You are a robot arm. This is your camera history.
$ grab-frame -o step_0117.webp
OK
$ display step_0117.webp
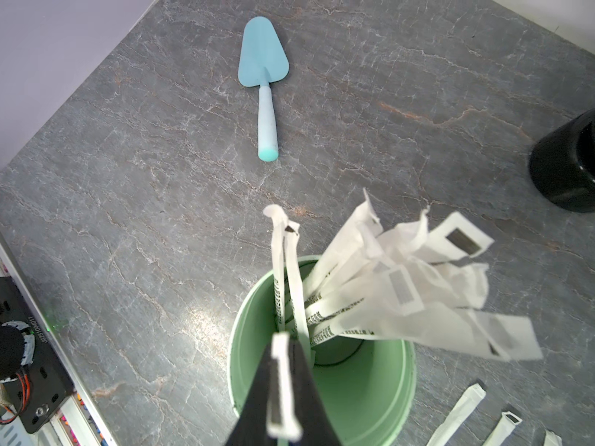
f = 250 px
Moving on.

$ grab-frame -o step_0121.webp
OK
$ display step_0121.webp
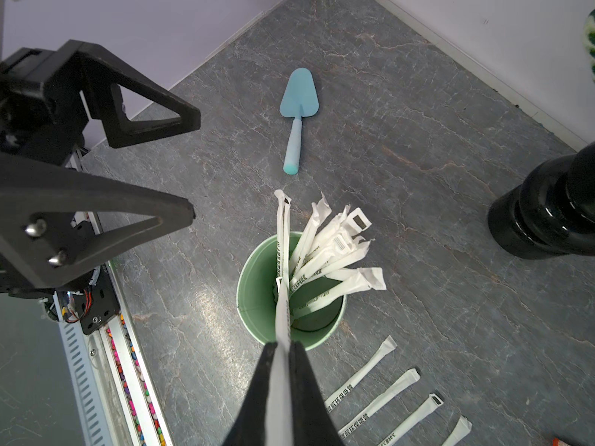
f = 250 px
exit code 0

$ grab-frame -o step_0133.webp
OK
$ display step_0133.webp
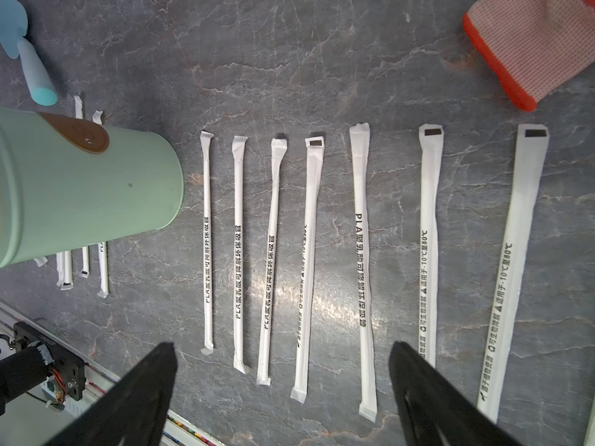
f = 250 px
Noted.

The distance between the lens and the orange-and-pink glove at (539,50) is 155 mm.
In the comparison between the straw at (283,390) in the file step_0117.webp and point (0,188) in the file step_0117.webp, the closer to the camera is the straw at (283,390) in the file step_0117.webp.
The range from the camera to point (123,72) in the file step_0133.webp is 268 mm.
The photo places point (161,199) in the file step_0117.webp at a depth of 338 mm.
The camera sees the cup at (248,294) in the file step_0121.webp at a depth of 264 mm.
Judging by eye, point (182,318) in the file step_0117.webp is 309 mm from the camera.
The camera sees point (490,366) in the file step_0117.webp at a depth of 271 mm.
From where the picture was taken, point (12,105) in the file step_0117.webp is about 372 mm away.
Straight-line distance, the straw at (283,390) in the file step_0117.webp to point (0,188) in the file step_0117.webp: 574 mm.
